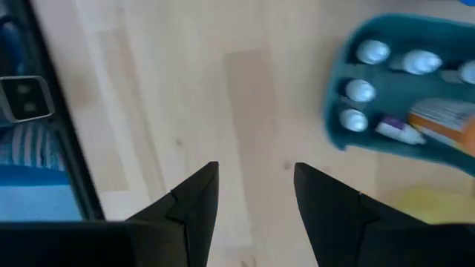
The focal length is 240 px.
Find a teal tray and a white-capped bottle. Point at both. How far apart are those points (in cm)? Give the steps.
Teal tray: pixel (410, 32), depth ≈ 18.2 cm
White-capped bottle: pixel (373, 51), depth ≈ 18.3 cm
Difference in the image plane ≈ 3.1 cm
Depth difference = 18.3 - 18.2 = 0.1 cm
Total distance = sqrt(difference in the image plane^2 + depth difference^2) = sqrt(3.1^2 + 0.1^2) = 3.1 cm
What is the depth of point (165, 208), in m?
0.065
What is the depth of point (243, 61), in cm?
24.0
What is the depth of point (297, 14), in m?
0.222
